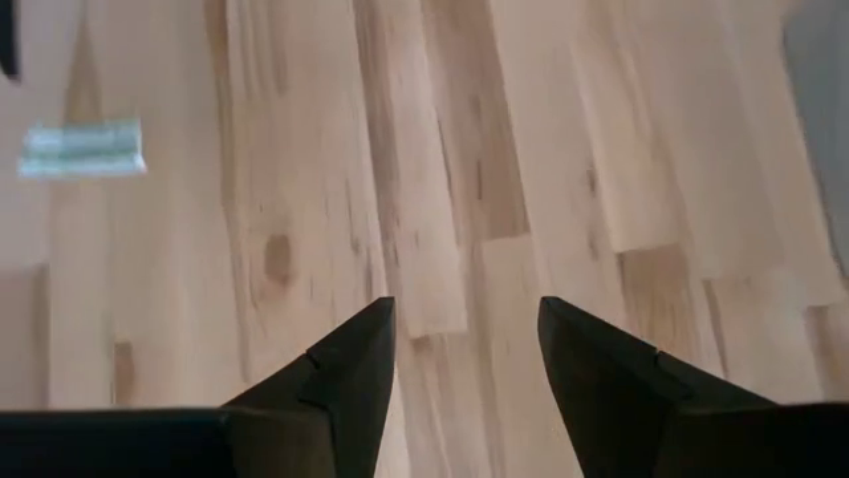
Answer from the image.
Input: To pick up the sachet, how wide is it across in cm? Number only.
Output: 3.6
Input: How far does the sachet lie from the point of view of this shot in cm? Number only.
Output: 28.8
